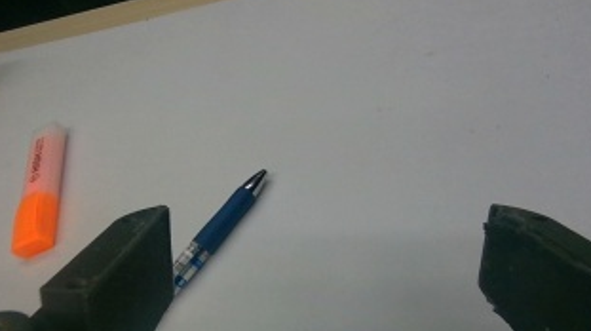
Operator: In camera terms, the target is the orange highlighter seen at (35, 217): what left/right, up/down and forward/back move should the pen seen at (217, 229) make to get there? [cm]
Robot: Left 12.2cm, up 0.4cm, forward 4.7cm.
Operator: is a 1.1cm opening between the fingers wide enough for the orange highlighter seen at (35, 217)?
Robot: No.
